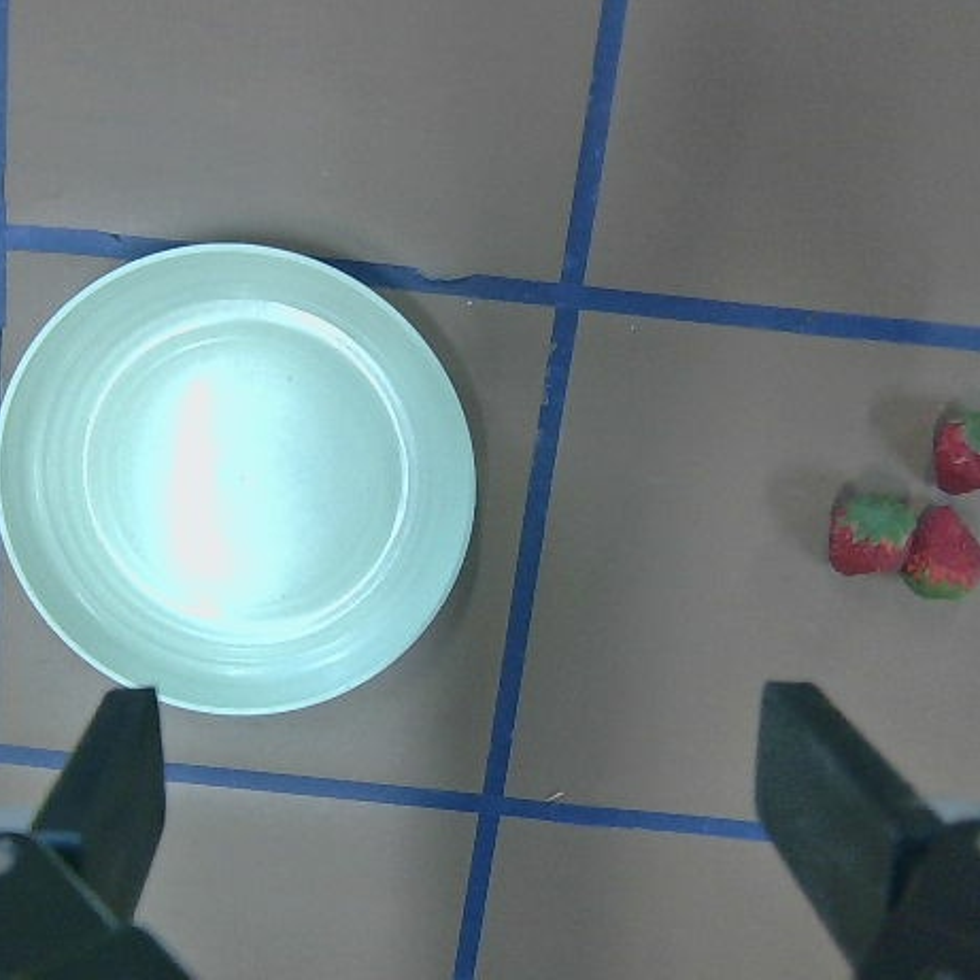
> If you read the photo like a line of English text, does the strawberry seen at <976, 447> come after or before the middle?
After
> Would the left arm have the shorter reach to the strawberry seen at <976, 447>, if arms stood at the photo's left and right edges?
No
